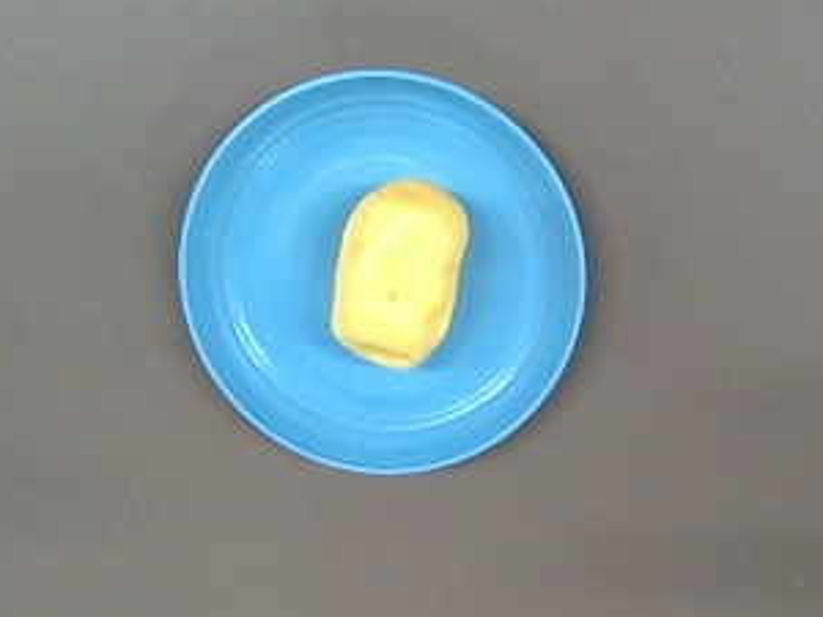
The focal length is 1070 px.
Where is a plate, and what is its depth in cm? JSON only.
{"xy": [281, 187], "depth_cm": 52.5}
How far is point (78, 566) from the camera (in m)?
0.594
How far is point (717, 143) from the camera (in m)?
0.522
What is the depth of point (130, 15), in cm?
50.5
